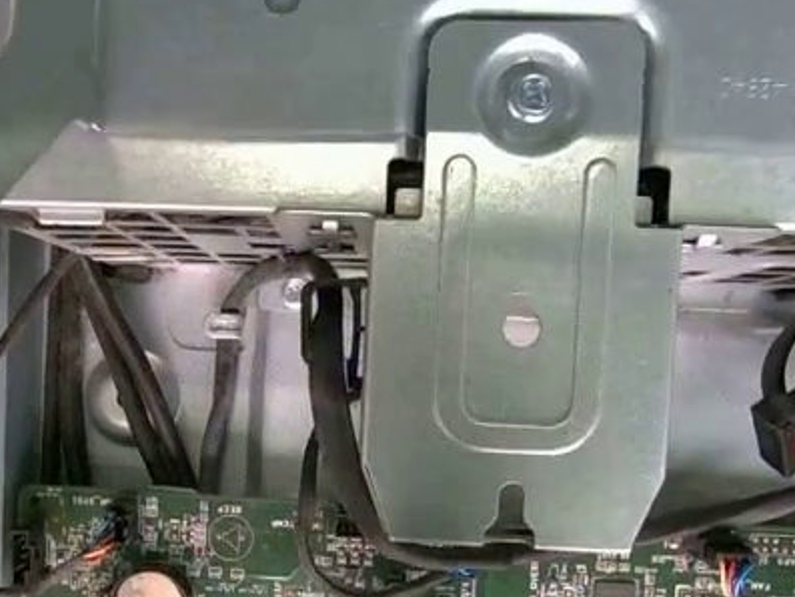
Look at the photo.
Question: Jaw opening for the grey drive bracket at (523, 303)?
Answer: 4.8 centimetres or so.

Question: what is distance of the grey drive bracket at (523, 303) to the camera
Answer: 12.6 centimetres from the camera.

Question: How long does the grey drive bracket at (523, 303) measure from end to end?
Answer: I'd put the grey drive bracket at (523, 303) at 8.0 centimetres.

